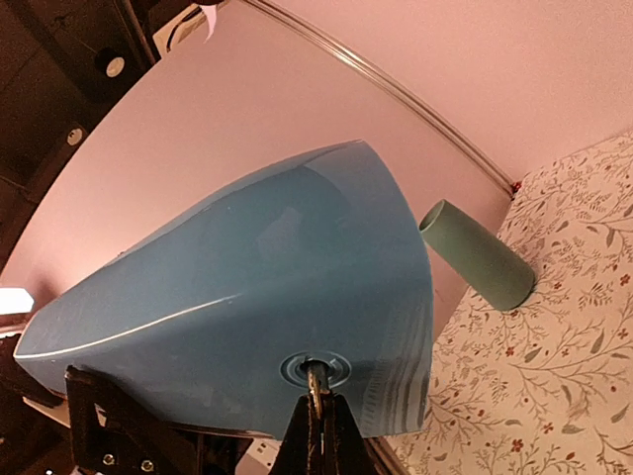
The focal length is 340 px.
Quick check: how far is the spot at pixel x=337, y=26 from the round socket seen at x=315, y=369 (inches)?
Approximately 33.6 inches

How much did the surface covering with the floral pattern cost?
The cost of the floral covering cannot be determined from the photo.

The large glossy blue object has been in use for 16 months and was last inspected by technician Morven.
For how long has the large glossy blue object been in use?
16 months

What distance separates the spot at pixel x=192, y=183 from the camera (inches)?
Approximately 27.7 inches

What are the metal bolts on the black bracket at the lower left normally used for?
Fastening parts together

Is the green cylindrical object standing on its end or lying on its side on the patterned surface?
It is standing on its end.

